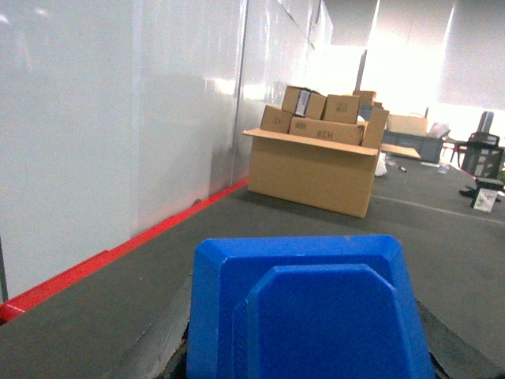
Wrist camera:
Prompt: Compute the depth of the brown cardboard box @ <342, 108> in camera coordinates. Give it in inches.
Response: 45.1

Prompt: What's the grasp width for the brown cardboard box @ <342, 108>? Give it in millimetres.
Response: 120

